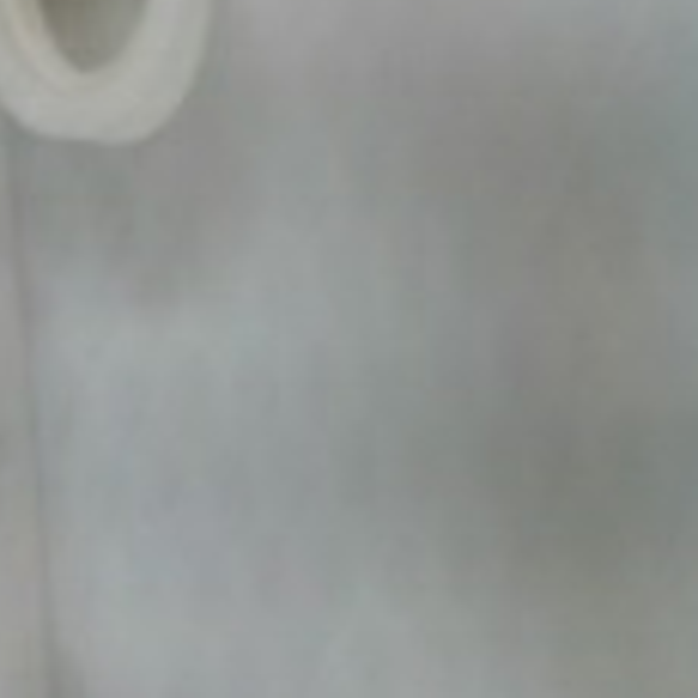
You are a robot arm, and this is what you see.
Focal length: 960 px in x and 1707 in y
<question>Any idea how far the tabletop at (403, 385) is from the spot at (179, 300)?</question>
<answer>about 1.4 inches</answer>
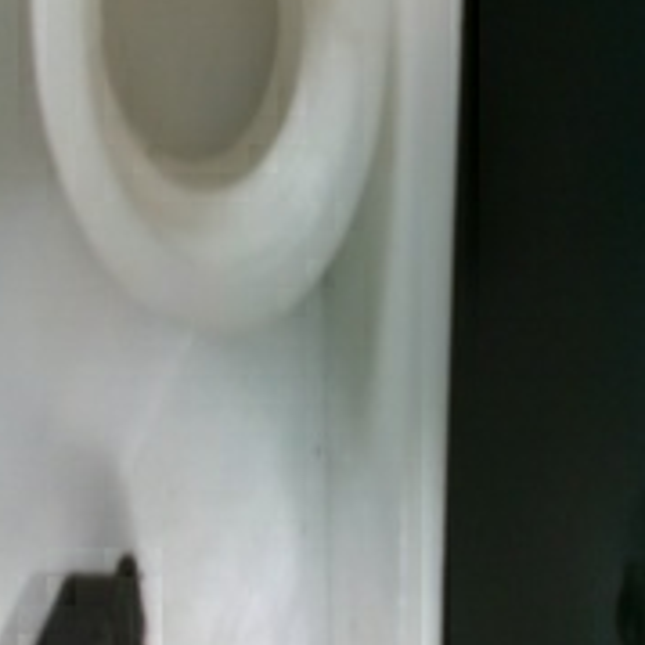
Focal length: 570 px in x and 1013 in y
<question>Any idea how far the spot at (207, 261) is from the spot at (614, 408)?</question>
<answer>about 3.8 inches</answer>
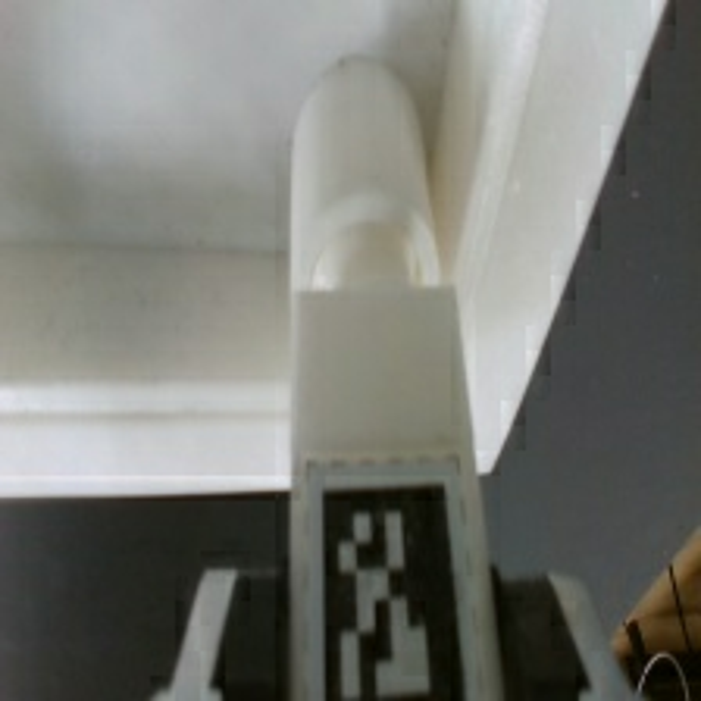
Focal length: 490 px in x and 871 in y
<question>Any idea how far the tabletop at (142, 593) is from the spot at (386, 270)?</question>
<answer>about 7.5 inches</answer>
